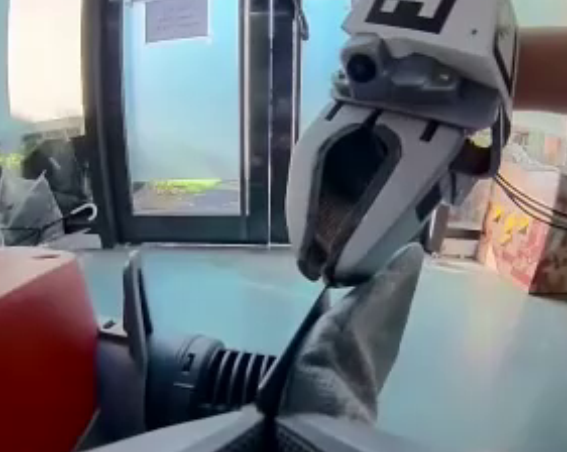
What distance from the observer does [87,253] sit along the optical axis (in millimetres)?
1374

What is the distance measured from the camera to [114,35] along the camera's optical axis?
1.223m

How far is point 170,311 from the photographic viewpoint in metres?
0.961

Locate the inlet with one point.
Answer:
(210, 370)

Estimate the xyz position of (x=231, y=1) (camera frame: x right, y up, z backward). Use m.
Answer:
(-0.214, 0.986, -1.197)

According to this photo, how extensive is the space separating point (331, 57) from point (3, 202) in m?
1.491

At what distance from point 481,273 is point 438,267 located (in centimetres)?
20.8

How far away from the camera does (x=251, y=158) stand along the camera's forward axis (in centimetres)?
138.1

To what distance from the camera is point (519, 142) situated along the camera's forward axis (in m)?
1.181

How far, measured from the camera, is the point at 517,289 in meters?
1.140

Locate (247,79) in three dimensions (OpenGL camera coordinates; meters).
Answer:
(-0.151, 0.636, -1.283)

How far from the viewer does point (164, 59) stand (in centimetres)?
127.2

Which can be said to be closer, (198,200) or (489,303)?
(489,303)

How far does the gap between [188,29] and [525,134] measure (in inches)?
60.05

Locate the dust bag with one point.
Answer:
[352, 350]

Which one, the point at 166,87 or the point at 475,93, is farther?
the point at 166,87

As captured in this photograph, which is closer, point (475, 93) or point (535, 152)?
point (475, 93)

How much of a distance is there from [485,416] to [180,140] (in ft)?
4.937

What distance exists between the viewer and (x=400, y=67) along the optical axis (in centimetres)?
15.9
